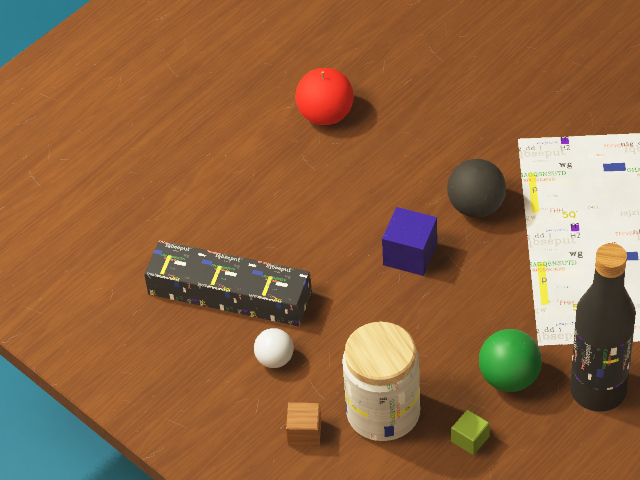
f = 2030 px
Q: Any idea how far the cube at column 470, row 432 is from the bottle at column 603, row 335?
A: Roughly 0.18 m.
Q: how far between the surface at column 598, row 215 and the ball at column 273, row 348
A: Roughly 0.42 m.
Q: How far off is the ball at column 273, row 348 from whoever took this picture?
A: Roughly 2.17 m.
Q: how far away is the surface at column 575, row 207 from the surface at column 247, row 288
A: Roughly 0.39 m.
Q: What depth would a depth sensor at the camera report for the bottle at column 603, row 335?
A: Roughly 2.04 m.
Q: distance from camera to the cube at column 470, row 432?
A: Roughly 2.11 m.
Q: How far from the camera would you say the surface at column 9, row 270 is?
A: Roughly 2.31 m.
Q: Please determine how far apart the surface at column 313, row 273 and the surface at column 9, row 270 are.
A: Roughly 0.35 m.
